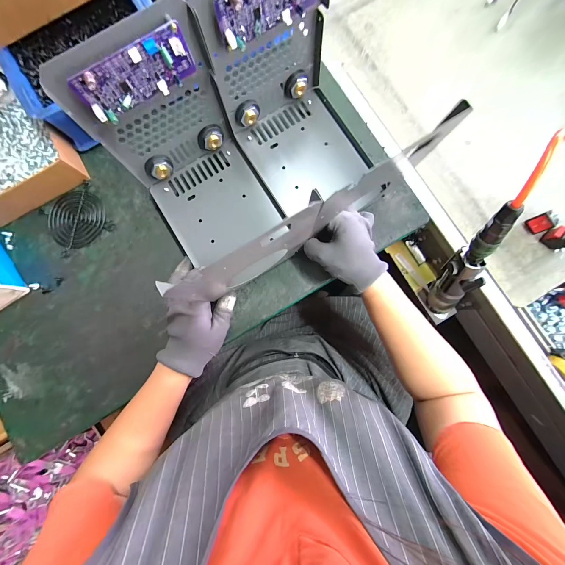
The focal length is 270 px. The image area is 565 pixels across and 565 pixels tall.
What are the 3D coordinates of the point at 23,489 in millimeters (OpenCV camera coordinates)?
(-530, 424, 550)

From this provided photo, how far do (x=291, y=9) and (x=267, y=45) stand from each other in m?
0.05

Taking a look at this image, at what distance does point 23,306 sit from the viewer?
40.5 cm

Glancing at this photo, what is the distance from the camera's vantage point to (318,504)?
0.21m

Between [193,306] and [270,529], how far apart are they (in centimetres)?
22.8

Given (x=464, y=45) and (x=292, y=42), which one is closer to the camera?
(x=292, y=42)

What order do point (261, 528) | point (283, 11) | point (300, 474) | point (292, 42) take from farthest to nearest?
point (292, 42)
point (283, 11)
point (300, 474)
point (261, 528)

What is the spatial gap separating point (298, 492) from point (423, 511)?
3.69 inches

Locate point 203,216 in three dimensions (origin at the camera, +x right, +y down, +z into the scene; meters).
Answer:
(-0.119, -0.100, 0.405)

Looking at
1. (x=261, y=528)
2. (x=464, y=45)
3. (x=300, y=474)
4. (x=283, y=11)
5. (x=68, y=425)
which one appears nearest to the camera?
(x=261, y=528)

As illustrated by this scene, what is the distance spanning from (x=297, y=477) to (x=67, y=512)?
0.670ft

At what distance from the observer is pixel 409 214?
408 mm

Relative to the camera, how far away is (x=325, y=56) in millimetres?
448

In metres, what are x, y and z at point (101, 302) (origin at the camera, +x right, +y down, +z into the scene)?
(-0.272, 0.030, 0.402)

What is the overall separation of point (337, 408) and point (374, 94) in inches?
18.89

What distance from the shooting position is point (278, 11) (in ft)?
0.91

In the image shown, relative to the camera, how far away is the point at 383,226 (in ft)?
1.35

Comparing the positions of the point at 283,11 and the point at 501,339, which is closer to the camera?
the point at 283,11

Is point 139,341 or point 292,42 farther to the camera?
point 139,341

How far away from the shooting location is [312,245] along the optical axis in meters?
0.34

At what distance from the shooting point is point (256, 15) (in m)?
0.27

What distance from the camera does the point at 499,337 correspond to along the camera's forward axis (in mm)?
416

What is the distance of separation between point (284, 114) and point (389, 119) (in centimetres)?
17.1
